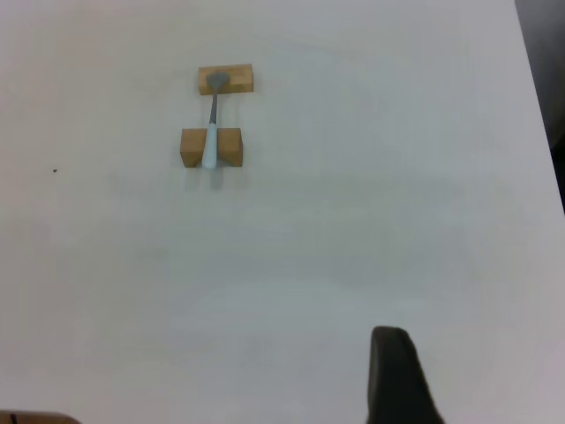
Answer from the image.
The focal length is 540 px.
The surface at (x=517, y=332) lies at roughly 50.1 centimeters from the camera.
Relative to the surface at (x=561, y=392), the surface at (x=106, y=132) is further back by 14.0 centimeters.
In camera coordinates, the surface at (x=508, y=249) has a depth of 54.3 centimeters.
